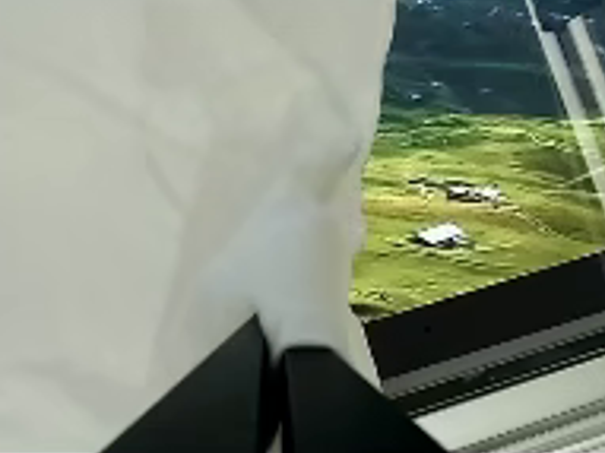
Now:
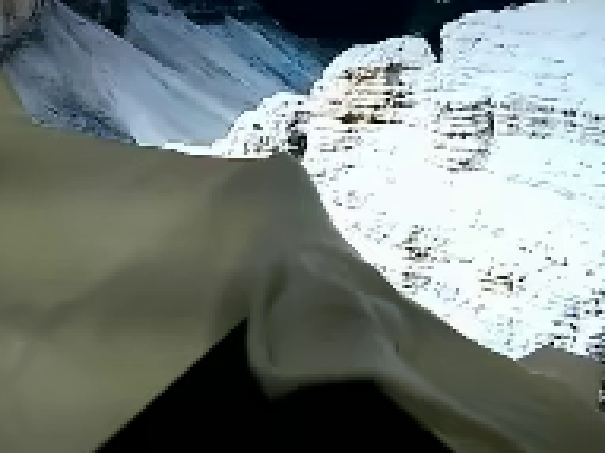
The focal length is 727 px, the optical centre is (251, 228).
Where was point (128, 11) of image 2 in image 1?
out of view
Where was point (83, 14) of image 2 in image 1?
out of view
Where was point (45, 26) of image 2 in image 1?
out of view
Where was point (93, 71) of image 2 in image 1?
out of view
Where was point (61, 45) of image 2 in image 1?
out of view
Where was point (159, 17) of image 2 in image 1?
out of view
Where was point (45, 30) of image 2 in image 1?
out of view
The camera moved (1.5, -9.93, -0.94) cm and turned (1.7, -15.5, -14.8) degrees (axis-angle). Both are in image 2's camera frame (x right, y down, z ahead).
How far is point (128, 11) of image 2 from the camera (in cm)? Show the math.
In image 1: out of view, so can't triangulate
Depth ≈ 50.9 cm
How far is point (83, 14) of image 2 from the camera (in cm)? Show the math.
In image 1: out of view, so can't triangulate
Depth ≈ 51.1 cm
